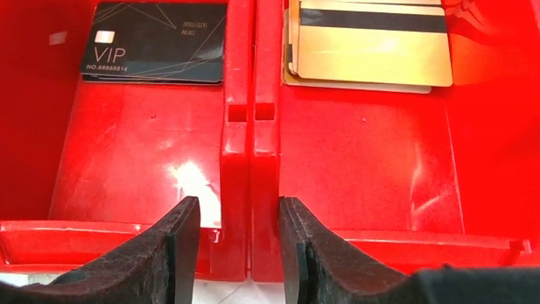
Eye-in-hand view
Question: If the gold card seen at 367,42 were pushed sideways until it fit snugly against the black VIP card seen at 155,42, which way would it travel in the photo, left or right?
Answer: left

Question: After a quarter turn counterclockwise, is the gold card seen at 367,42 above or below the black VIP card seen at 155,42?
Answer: above

